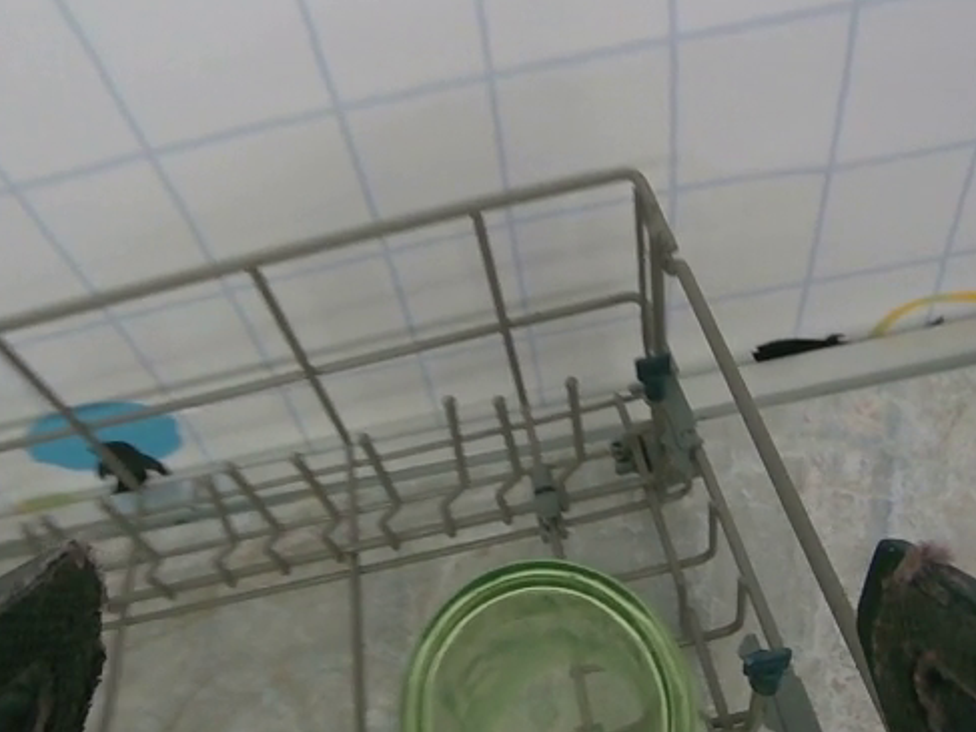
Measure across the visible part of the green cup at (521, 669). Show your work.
True size ≈ 5.7 cm
Edge pixels: (409, 669), (688, 669)
Size in pixels = 688 - 409 = 279 px
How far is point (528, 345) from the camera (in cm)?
39.9
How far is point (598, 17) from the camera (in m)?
0.29
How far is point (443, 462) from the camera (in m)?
0.39
